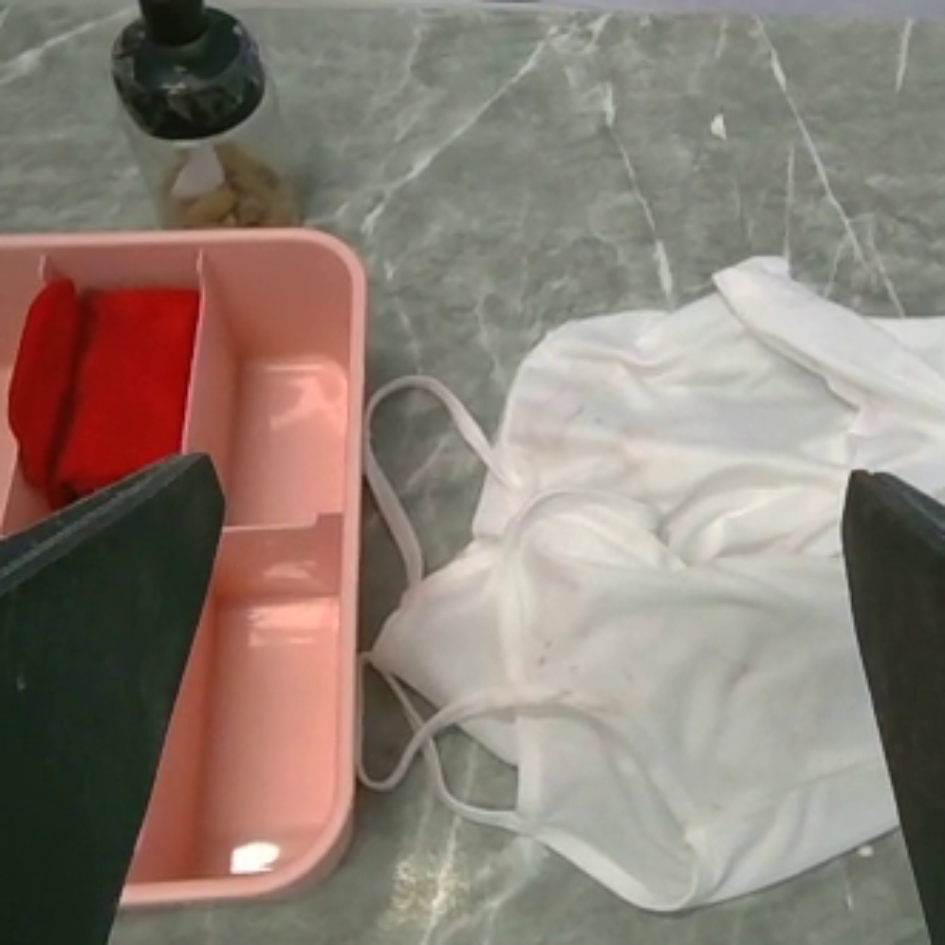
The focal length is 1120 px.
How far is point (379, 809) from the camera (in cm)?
39.8
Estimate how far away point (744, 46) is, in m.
0.627
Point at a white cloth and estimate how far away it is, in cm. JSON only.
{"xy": [639, 633], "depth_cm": 40.9}
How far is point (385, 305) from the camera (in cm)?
51.6
